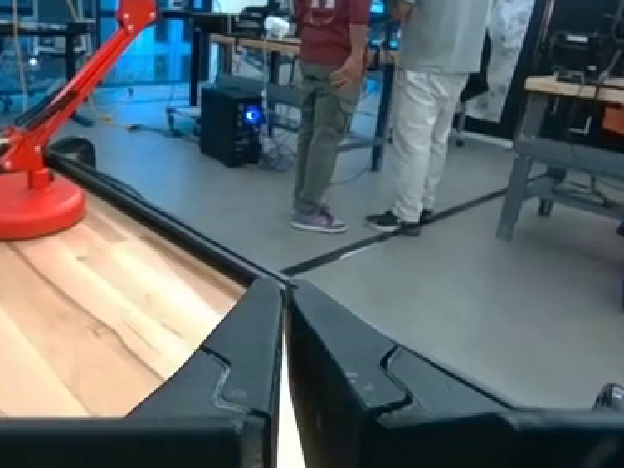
### the depth at the spot at pixel (560, 317) (m)?
Approx. 2.08 m

### the depth at the spot at pixel (15, 258) (m)?
Approx. 0.48 m

### the depth at the spot at pixel (22, 80) (m)?
Approx. 3.42 m

### the depth at the spot at pixel (102, 414) (m)?
Approx. 0.32 m

### the depth at the spot at pixel (312, 29) (m)?
Approx. 2.15 m

### the depth at the spot at pixel (561, 10) (m)?
Approx. 3.10 m

### Find the depth of the spot at pixel (502, 266). Answer in m.
Approx. 2.42 m

